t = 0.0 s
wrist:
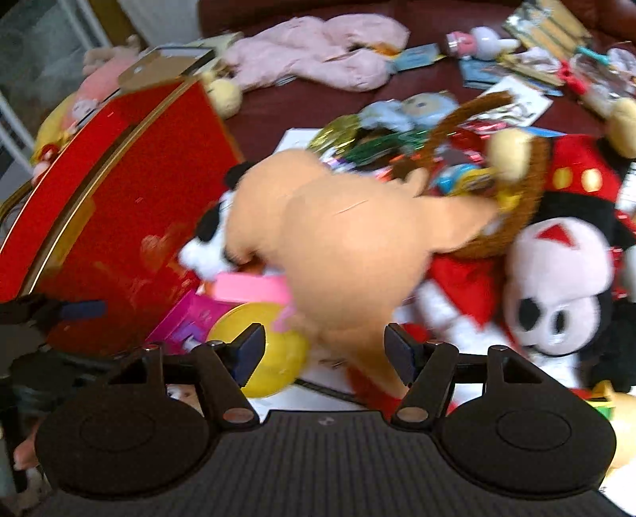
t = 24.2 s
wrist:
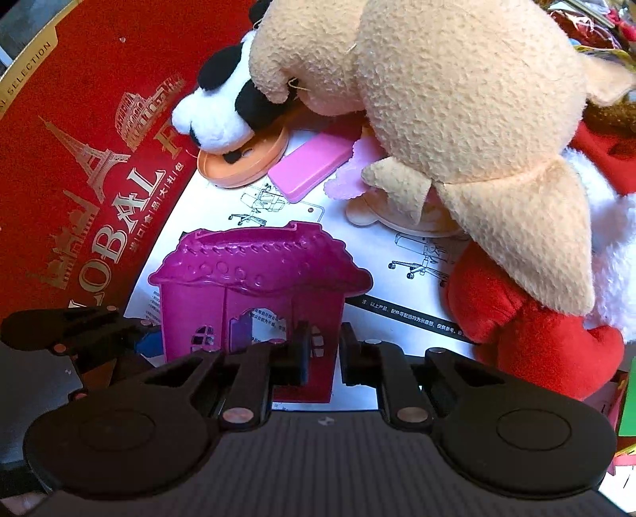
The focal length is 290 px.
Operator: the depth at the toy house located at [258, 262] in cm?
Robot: 15.5
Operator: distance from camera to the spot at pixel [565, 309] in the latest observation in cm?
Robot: 9.0
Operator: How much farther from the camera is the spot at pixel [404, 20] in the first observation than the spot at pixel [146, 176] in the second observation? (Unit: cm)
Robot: 48.6
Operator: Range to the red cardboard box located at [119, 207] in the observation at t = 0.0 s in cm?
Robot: 26.4
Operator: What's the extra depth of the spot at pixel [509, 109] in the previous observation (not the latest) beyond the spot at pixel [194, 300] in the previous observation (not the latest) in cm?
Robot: 6.0
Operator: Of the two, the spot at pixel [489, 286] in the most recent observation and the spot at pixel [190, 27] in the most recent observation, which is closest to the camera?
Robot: spot at pixel [489, 286] in the most recent observation
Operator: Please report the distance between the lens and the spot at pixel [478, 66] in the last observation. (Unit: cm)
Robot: 7.4
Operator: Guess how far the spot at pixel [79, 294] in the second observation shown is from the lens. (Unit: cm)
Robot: 19.9
